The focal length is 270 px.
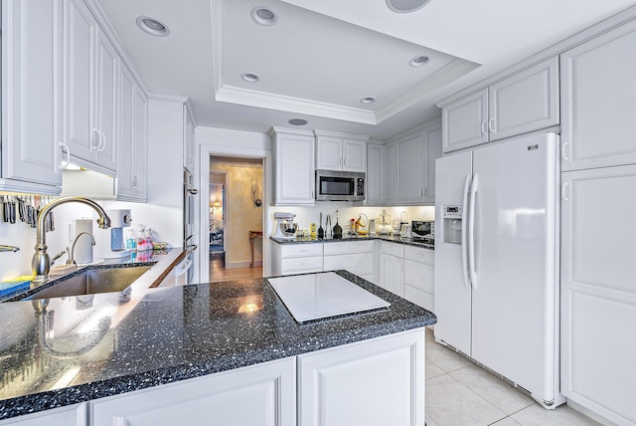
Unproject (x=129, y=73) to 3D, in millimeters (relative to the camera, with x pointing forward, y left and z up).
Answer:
(1928, 1360, 1008)

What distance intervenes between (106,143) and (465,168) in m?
2.50

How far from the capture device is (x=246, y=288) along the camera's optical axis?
46.5 inches

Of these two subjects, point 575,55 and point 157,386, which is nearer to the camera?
point 157,386

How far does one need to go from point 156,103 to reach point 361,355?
266 centimetres

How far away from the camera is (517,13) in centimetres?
144

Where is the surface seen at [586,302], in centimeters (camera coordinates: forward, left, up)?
(158, -159, -52)

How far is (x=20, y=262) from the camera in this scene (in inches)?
53.4

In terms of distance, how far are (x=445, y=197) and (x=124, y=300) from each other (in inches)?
93.6

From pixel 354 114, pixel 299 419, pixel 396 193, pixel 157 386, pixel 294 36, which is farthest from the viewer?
pixel 396 193

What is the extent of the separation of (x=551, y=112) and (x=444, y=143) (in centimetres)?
85

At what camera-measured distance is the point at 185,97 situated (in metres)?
2.47

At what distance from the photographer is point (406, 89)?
2617mm

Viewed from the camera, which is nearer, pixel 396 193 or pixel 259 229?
pixel 396 193

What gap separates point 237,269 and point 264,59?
484 centimetres

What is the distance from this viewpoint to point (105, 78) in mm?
1526

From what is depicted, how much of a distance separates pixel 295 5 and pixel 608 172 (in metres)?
1.95

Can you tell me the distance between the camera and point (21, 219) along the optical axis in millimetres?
1326

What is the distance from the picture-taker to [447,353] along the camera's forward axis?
7.86 feet

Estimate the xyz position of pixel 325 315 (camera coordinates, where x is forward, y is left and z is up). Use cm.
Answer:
(87, -2, -33)

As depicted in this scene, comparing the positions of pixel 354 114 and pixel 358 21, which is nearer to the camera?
pixel 358 21

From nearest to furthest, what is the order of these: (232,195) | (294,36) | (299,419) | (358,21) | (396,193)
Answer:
1. (299,419)
2. (358,21)
3. (294,36)
4. (396,193)
5. (232,195)

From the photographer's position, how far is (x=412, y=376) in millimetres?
911
